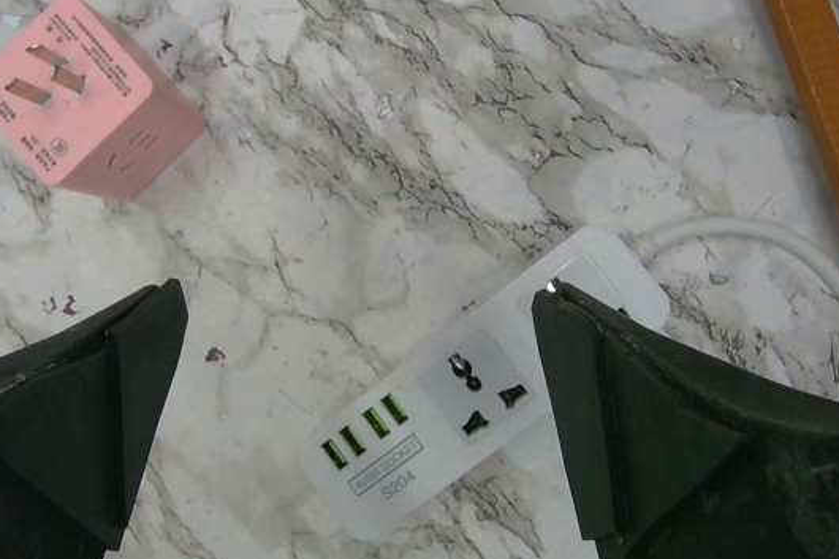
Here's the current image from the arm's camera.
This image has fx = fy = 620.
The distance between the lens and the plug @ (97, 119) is 24.4 centimeters.
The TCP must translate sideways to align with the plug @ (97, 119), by 10.7 centimeters to the left.
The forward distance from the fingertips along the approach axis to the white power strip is 2.6 centimeters.
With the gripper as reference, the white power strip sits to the right.
